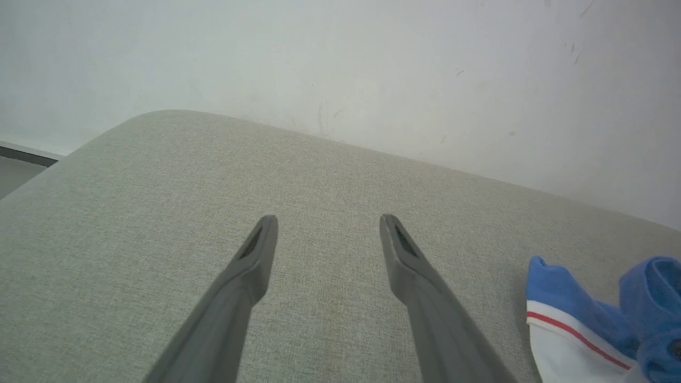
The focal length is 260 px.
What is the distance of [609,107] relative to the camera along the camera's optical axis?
46.9 centimetres

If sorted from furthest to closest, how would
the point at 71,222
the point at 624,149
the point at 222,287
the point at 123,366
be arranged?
the point at 624,149
the point at 71,222
the point at 123,366
the point at 222,287

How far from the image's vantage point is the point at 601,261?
0.306 meters

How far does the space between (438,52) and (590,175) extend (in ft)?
1.461

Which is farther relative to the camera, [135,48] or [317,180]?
[135,48]

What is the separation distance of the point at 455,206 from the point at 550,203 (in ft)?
0.629

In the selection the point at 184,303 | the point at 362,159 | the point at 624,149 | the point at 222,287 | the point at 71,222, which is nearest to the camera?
the point at 222,287

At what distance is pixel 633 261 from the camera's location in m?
0.322

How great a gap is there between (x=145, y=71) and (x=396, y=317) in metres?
0.675

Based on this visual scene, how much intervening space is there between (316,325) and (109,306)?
15.1cm

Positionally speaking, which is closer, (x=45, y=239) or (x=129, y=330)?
(x=129, y=330)

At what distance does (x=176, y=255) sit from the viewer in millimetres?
220

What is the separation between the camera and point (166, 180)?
0.960 feet

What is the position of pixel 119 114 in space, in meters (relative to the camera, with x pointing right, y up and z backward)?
(-0.543, 0.170, -0.633)

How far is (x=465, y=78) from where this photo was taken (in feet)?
1.567

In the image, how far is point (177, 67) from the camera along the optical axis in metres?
0.539

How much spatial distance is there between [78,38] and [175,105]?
23.1 centimetres

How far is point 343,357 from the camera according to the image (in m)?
0.182

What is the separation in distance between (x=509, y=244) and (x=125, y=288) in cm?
37.2

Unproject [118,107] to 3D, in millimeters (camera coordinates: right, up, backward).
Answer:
(-535, 185, -619)

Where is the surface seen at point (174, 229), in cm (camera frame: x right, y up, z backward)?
(-15.2, -4.2, -24.0)

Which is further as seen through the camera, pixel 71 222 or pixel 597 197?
pixel 597 197

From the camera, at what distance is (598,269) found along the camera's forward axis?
294mm
